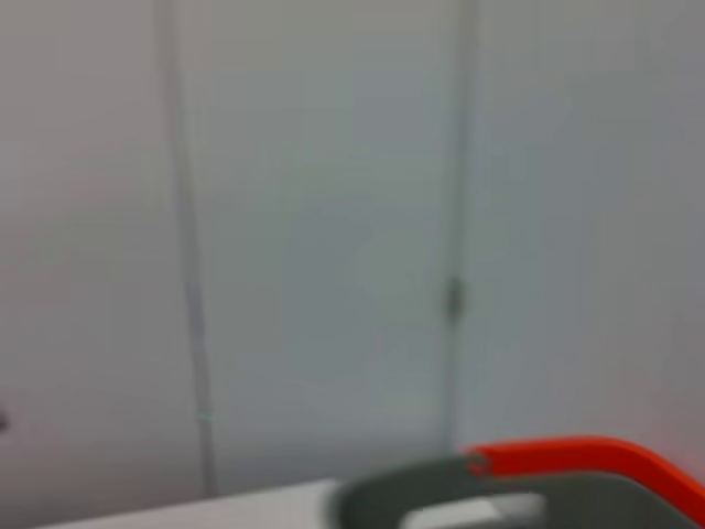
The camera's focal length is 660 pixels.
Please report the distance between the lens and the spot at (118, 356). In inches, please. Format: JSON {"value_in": 27.6}
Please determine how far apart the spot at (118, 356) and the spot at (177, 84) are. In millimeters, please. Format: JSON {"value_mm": 288}
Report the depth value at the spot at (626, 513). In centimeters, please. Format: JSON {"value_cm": 49.4}
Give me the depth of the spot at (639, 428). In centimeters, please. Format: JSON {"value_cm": 51.4}
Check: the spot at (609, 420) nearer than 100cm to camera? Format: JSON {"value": true}
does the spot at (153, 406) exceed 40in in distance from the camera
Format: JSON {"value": false}
